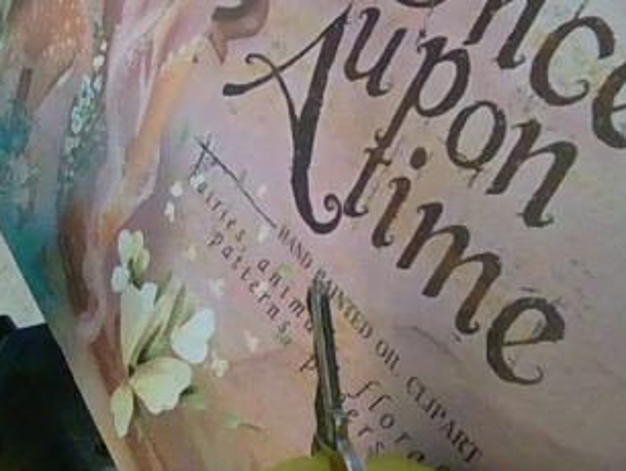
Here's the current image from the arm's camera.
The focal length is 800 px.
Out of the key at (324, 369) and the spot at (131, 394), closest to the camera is the key at (324, 369).
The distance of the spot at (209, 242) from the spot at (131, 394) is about 0.03 m.
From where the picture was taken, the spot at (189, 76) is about 0.14 m away.
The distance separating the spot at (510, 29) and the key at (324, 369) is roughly 0.05 m.
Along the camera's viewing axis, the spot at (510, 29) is 0.09 m out.
